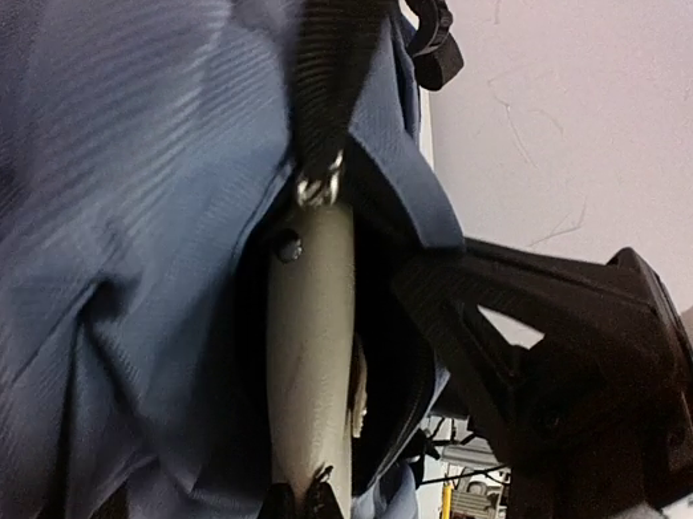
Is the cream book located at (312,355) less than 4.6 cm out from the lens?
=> no
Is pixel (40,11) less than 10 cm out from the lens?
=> yes
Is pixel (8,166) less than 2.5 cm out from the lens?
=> no
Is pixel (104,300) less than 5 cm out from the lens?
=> no
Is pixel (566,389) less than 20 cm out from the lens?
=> yes
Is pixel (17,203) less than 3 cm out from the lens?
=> no
